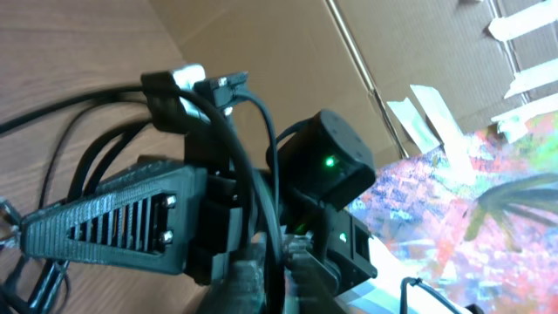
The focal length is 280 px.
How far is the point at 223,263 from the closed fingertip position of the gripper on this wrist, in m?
0.082

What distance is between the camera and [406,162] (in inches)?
32.62

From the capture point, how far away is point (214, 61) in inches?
32.58

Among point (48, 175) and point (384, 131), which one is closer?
point (48, 175)

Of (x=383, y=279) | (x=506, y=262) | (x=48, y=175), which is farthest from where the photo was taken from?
(x=506, y=262)

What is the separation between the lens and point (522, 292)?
2.937ft

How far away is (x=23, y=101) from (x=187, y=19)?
1.650ft

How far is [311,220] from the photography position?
0.240 meters

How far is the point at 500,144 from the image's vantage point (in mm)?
741

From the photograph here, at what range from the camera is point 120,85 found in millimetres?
595

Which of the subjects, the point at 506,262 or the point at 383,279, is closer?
the point at 383,279

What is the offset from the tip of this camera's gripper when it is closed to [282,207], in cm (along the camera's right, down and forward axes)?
(0.3, 0.7, 13.9)

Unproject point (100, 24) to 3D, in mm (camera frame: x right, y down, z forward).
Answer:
(-391, -289, 611)

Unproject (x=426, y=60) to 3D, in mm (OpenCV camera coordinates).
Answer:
(366, -241, 702)

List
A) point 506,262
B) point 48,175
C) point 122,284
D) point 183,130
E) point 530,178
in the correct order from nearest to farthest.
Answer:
point 183,130
point 48,175
point 122,284
point 530,178
point 506,262

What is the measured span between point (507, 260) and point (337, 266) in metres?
0.933

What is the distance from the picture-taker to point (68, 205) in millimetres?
135

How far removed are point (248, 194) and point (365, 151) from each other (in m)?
0.118

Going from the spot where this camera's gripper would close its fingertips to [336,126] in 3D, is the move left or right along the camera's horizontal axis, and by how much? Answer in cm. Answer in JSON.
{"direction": "right", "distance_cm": 4.5}

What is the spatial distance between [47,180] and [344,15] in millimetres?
700

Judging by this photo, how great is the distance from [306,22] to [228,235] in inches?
27.43

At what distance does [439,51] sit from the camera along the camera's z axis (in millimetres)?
687

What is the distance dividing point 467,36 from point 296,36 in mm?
409

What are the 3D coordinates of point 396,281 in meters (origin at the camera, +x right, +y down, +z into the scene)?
(0.113, 0.120, 0.273)

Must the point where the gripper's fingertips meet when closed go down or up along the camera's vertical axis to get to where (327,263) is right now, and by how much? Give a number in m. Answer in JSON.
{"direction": "down", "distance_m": 0.055}

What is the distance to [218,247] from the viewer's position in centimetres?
16.6
